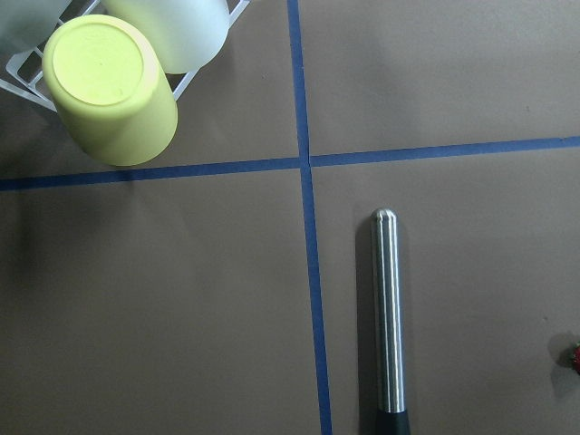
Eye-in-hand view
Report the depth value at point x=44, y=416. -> 36.8 cm
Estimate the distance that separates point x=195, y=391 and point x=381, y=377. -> 16.3 cm
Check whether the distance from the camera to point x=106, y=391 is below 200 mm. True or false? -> false
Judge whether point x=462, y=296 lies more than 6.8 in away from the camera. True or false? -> true
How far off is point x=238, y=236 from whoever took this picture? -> 37.2 cm
